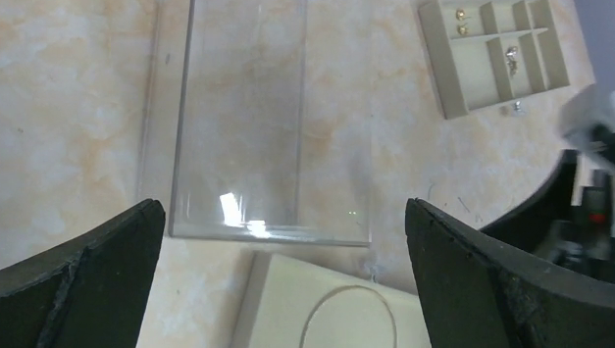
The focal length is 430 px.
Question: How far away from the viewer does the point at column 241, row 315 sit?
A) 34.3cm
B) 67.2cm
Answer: A

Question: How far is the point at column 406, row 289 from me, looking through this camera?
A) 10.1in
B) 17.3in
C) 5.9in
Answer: B

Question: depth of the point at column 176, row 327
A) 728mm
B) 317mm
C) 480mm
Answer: B

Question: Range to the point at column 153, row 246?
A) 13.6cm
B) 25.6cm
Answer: A

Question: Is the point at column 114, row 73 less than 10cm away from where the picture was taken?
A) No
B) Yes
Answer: A

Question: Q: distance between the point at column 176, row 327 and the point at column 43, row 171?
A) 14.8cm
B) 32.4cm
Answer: A

